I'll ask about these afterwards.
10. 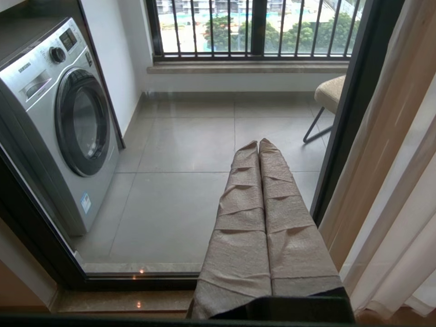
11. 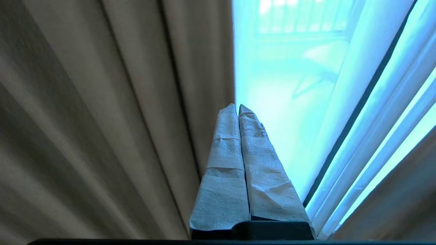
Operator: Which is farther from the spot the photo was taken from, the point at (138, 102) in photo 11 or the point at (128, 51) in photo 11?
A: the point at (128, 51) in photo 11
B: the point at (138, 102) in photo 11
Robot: B
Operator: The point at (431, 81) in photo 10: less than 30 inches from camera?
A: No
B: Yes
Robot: B
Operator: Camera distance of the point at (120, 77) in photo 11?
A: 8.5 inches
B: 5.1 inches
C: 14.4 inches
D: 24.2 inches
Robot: C
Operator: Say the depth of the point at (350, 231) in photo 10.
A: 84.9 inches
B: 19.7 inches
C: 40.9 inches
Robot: B
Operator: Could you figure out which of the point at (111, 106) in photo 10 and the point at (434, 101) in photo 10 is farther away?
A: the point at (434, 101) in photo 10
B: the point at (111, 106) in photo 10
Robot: B
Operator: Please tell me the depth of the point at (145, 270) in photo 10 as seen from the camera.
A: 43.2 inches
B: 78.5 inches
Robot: A
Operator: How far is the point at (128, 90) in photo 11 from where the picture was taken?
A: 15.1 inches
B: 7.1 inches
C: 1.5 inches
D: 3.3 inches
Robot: A
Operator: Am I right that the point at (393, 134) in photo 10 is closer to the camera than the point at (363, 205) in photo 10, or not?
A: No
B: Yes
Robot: B
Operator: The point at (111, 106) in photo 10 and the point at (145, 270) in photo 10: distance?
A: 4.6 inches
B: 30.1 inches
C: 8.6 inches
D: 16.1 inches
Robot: B
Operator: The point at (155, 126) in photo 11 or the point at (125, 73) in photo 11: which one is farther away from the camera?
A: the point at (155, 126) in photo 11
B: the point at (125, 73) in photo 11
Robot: A
